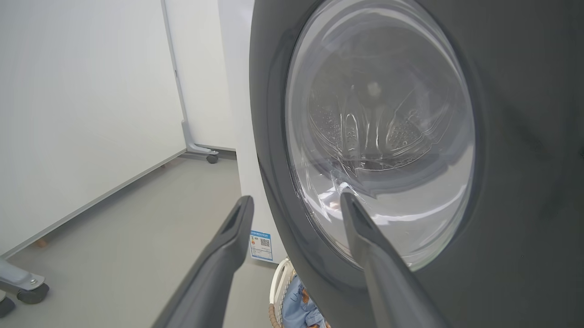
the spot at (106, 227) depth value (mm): 808
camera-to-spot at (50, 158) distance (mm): 674
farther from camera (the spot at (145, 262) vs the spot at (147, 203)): spot at (147, 203)
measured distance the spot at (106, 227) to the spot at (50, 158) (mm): 292
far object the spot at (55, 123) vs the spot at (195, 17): spot at (195, 17)
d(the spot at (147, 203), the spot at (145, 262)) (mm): 338
